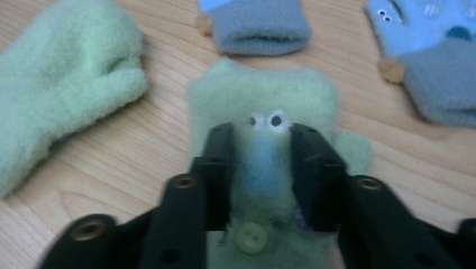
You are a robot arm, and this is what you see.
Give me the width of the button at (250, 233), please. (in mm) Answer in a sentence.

A gripper closing on the button at (250, 233) needs an opening of about 10 mm.

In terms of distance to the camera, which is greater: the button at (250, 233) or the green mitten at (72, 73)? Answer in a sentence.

For the button at (250, 233) versus the green mitten at (72, 73), the deeper object is the green mitten.

